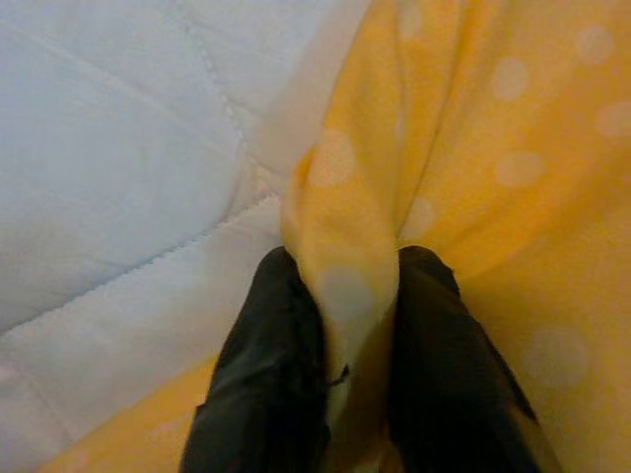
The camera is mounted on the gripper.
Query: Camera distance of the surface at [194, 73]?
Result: About 9.5 cm.
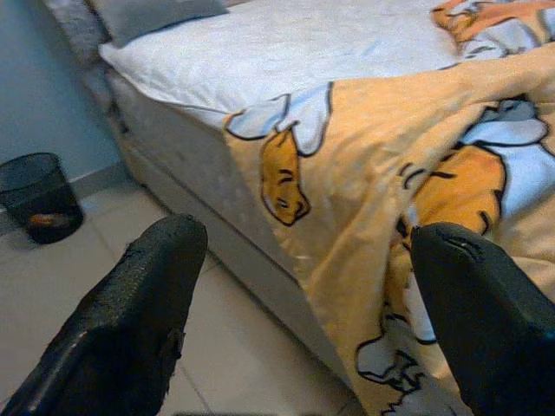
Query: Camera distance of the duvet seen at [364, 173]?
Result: About 44.0 cm.
